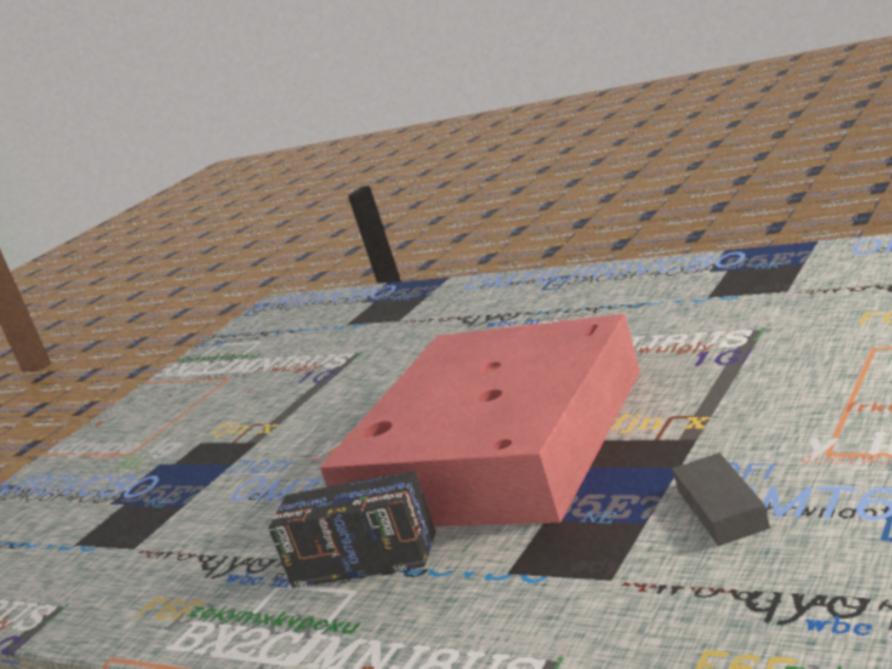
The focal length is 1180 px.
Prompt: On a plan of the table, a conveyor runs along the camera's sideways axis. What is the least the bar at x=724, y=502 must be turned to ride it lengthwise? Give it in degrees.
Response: 82°

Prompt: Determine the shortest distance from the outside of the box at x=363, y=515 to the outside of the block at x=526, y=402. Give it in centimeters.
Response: 0.7 cm

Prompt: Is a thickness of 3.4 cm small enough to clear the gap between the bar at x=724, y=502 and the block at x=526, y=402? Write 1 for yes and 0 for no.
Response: 1

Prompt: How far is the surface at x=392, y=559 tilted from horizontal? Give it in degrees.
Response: 90°

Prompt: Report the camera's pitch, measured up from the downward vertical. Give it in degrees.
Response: 70°

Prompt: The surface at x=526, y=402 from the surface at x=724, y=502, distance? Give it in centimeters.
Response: 16.5 cm

